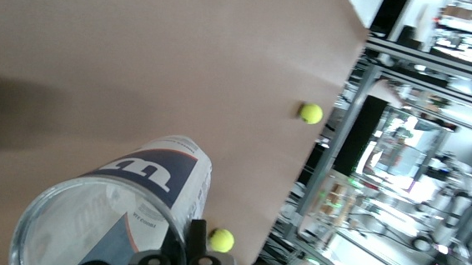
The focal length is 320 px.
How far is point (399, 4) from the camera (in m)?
1.671
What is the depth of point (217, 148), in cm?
72.8
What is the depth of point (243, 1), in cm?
55.9
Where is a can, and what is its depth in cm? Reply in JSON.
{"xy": [113, 212], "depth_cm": 20.1}
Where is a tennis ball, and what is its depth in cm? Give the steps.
Location: (311, 112)
Edges: (299, 113), (323, 113)
Span in the image = 323 - 299 = 24 px
True span: about 7.2 cm
Depth = focal length * true span / span in the image = 320 * 7.2 / 24 = 96.0 cm
